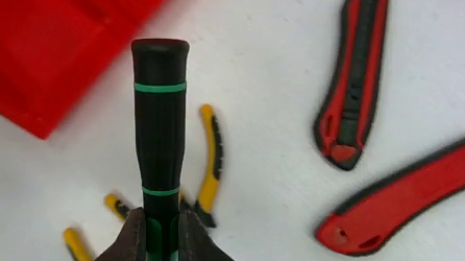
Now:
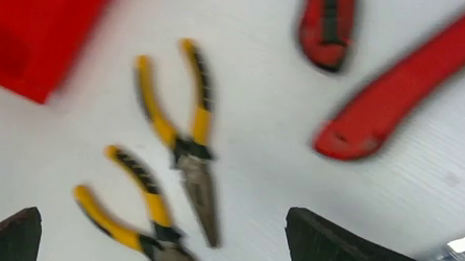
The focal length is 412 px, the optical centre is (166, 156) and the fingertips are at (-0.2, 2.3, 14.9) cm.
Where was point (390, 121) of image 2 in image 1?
[388, 227]
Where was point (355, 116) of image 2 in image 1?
[357, 215]
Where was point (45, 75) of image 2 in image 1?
[50, 110]
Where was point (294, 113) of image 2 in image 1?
[299, 198]
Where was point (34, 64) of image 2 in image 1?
[42, 99]
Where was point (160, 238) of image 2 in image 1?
out of view
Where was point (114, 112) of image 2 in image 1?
[117, 159]
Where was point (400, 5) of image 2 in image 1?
[408, 119]
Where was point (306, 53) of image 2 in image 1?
[319, 145]
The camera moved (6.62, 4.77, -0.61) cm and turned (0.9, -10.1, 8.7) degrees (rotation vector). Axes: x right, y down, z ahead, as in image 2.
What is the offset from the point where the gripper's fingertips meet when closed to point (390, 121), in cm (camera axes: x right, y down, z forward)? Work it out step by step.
Same point in image 1: (388, 227)
Lens distortion: small
Corrected for the turn = (388, 227) rotated by (-0.9, 10.1, -8.7) degrees = (504, 198)
Shift in x = 504 - 390 = 114 px
Pixels from centre = 504 - 166 = 338 px
Depth = (focal length * move right - pixels from centre * move ahead) / shift = (412 * 6.62 - 338 * (-0.61)) / 114 = (2727.44 - (-206.18)) / 114 = 2933.62 / 114 = 25.7 cm
Right of the camera = (x - centre x) * depth / focal length = (390 - 166) * 25.7 / 412 = 14.0 cm
Down from the camera = (y - centre y) * depth / focal length = (121 - 156) * 25.7 / 412 = -2.2 cm
Offset = (right, down, depth) - fingertips = (14.0, -2.2, 25.7) - (-0.2, 2.3, 14.9) = (14.2, -4.5, 10.8) cm
Between the fingers? no
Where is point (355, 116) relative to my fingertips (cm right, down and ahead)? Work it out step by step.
Same point in image 1: (357, 215)
Lens distortion: small
Corrected for the turn = (357, 215) rotated by (-0.9, 10.1, -8.7) degrees = (463, 190)
Shift in x = 463 - 355 = 108 px
Pixels from centre = 463 - 166 = 297 px
Depth = (focal length * move right - pixels from centre * move ahead) / shift = (412 * 6.62 - 297 * (-0.61)) / 108 = (2727.44 - (-181.17)) / 108 = 2908.61 / 108 = 26.9 cm
Right of the camera = (x - centre x) * depth / focal length = (355 - 166) * 26.9 / 412 = 12.3 cm
Down from the camera = (y - centre y) * depth / focal length = (116 - 156) * 26.9 / 412 = -2.6 cm
Offset = (right, down, depth) - fingertips = (12.3, -2.6, 26.9) - (-0.2, 2.3, 14.9) = (12.5, -4.9, 12.0) cm
Between the fingers? no
